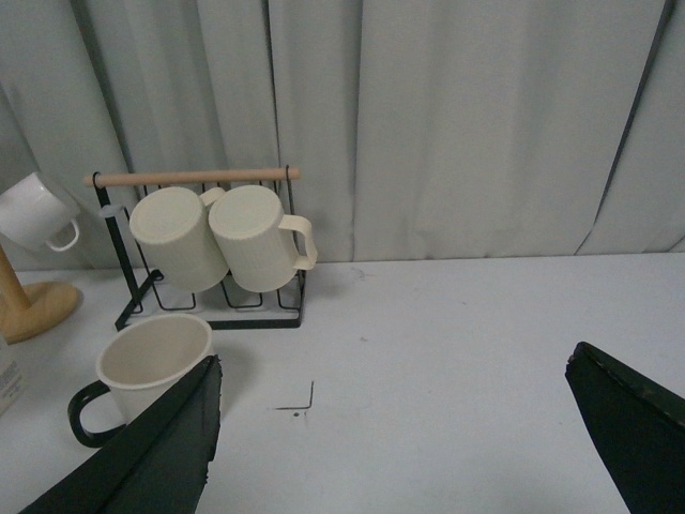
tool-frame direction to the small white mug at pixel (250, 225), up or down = Down
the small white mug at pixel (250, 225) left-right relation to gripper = Left
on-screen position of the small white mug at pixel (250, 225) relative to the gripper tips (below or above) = Above
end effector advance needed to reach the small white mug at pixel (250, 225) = 31 cm
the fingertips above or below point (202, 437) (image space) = Above
